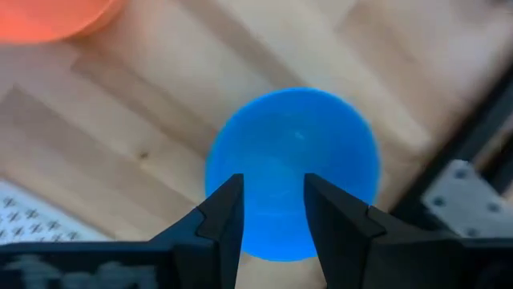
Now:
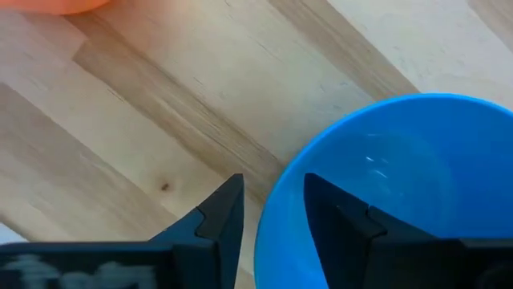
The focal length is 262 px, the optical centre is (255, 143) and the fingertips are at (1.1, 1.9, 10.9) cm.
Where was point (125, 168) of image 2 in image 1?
[114, 143]
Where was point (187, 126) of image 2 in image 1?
[156, 111]
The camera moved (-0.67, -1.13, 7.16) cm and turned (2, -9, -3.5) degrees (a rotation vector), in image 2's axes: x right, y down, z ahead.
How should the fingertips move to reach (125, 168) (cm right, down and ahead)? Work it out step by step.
Match in image 1: (114, 143)
Lens distortion: small
Corrected for the turn = (114, 143) rotated by (-2, 9, 3.5) degrees = (163, 145)
Disparity in x = 163 - 125 = 38 px
Pixels from centre = 163 - 255 = -92 px
Depth = (focal length * move right - pixels from centre * move ahead) / disparity = (262 * (-0.67) - (-92) * 7.16) / 38 = (-175.54 - (-658.72)) / 38 = 483.18 / 38 = 12.7 cm
Right of the camera = (x - centre x) * depth / focal length = (125 - 255) * 12.7 / 262 = -6.3 cm
Down from the camera = (y - centre y) * depth / focal length = (168 - 143) * 12.7 / 262 = 1.2 cm
Offset = (right, down, depth) - fingertips = (-6.3, 1.2, 12.7) - (1.1, 1.9, 10.9) = (-7.4, -0.7, 1.8) cm
Between the fingers? no
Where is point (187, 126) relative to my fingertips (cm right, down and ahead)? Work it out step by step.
Match in image 1: (156, 111)
Lens distortion: small
Corrected for the turn = (156, 111) rotated by (-2, 9, 3.5) degrees = (203, 117)
Disparity in x = 203 - 187 = 16 px
Pixels from centre = 203 - 255 = -52 px
Depth = (focal length * move right - pixels from centre * move ahead) / disparity = (262 * (-0.67) - (-52) * 7.16) / 16 = (-175.54 - (-372.32)) / 16 = 196.78 / 16 = 12.3 cm
Right of the camera = (x - centre x) * depth / focal length = (187 - 255) * 12.3 / 262 = -3.2 cm
Down from the camera = (y - centre y) * depth / focal length = (126 - 143) * 12.3 / 262 = -0.8 cm
Offset = (right, down, depth) - fingertips = (-3.2, -0.8, 12.3) - (1.1, 1.9, 10.9) = (-4.3, -2.7, 1.4) cm
Between the fingers? no
